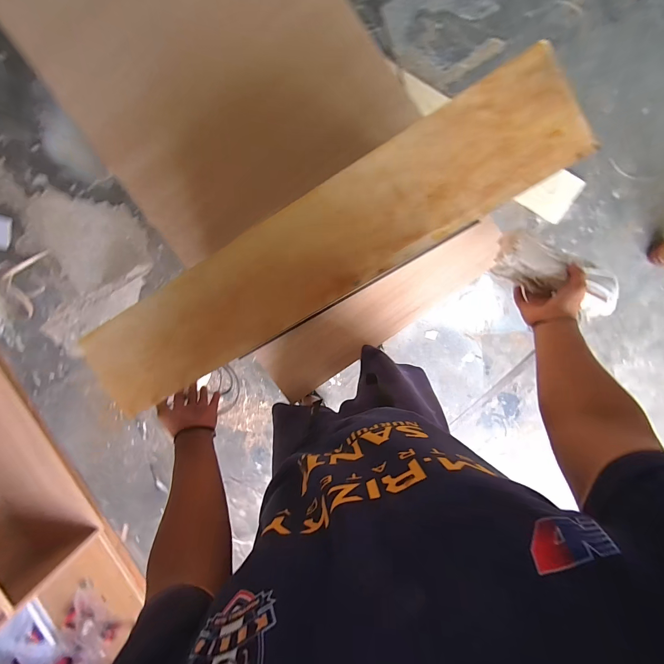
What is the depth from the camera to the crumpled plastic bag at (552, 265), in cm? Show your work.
Edge pixels: (498, 249), (616, 304)
Real size parallel to the image plane ~ 22.8 cm
Apparent size = sqrt((616 - 498)**2 + (304 - 249)**2) = 130 px
Focal length ~ 320 px
Distance from the camera = focal length * real size / apparent size = 320 * 22.8 / 130 = 56.1 cm
